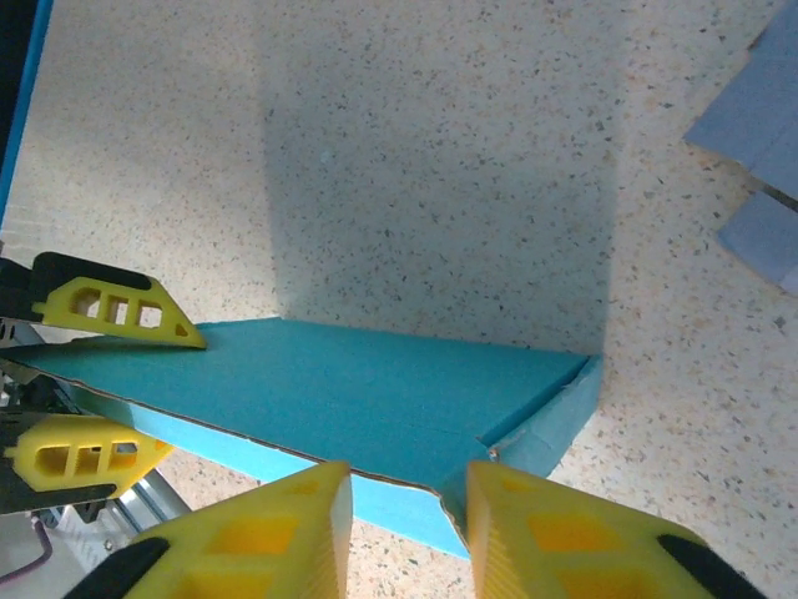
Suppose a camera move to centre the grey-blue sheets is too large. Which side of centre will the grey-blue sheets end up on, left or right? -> Left.
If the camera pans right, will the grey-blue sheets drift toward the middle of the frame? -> Yes.
